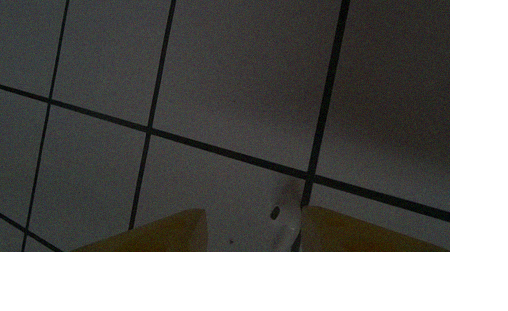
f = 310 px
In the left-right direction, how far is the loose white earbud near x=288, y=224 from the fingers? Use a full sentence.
Seen from the wrist camera, the loose white earbud near x=288, y=224 is offset from the fingertips by 17 mm right.
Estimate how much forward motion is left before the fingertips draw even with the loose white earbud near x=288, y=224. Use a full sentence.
The fingertips would draw level with the loose white earbud near x=288, y=224 after a forward move of 38 mm.
